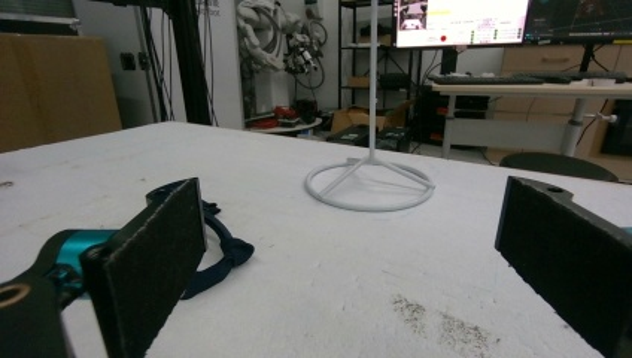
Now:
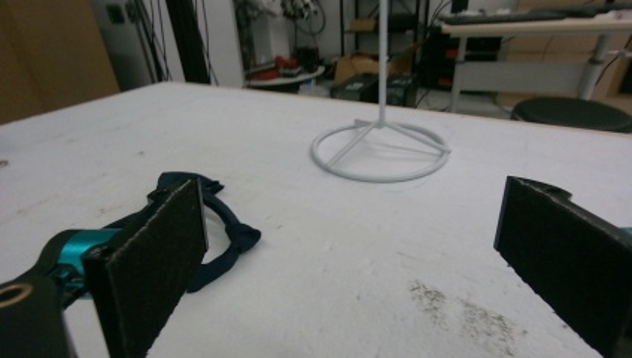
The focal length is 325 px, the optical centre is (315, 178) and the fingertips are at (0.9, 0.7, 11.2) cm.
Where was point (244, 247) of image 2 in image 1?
[237, 260]
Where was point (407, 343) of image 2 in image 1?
[388, 348]
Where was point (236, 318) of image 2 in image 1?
[225, 323]
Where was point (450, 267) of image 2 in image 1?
[431, 284]
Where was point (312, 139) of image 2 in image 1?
[306, 173]
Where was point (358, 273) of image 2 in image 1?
[344, 287]
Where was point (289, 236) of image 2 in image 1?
[281, 254]
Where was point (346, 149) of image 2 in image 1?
[337, 182]
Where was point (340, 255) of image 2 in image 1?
[328, 272]
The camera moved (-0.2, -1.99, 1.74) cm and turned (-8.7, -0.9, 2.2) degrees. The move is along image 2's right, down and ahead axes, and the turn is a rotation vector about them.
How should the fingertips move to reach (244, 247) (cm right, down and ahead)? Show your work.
Match in image 1: (237, 260)
Lens distortion: small
Without the rotation = (237, 260) rotated by (8.7, 0.9, -2.2) degrees = (247, 212)
Parallax in y = 212 - 247 = -35 px
Pixels from centre = 212 - 178 = 34 px
Depth = (focal length * move down - pixels from centre * move ahead) / parallax = (325 * (-1.99) - 34 * 1.74) / (-35) = (-646.75 - 59.16) / (-35) = -705.91 / (-35) = 20.2 cm
Right of the camera = (x - centre x) * depth / focal length = (244 - 315) * 20.2 / 325 = -4.4 cm
Down from the camera = (y - centre y) * depth / focal length = (247 - 178) * 20.2 / 325 = 4.3 cm
From the fingertips = (right, down, depth) - fingertips = (-4.4, 4.3, 20.2) - (0.9, 0.7, 11.2) = (-5.3, 3.6, 9.0) cm
Would the fingertips close on that exact spot? no
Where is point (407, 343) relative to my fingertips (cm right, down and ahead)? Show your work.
Match in image 1: (388, 348)
Lens distortion: small
Without the rotation = (388, 348) rotated by (8.7, 0.9, -2.2) degrees = (394, 287)
Parallax in y = 287 - 343 = -56 px
Pixels from centre = 287 - 178 = 109 px
Depth = (focal length * move down - pixels from centre * move ahead) / parallax = (325 * (-1.99) - 109 * 1.74) / (-56) = (-646.75 - 189.66) / (-56) = -836.41 / (-56) = 14.9 cm
Right of the camera = (x - centre x) * depth / focal length = (407 - 315) * 14.9 / 325 = 4.2 cm
Down from the camera = (y - centre y) * depth / focal length = (343 - 178) * 14.9 / 325 = 7.6 cm
From the fingertips = (right, down, depth) - fingertips = (4.2, 7.6, 14.9) - (0.9, 0.7, 11.2) = (3.3, 6.9, 3.7) cm
Would the fingertips close on that exact spot? no
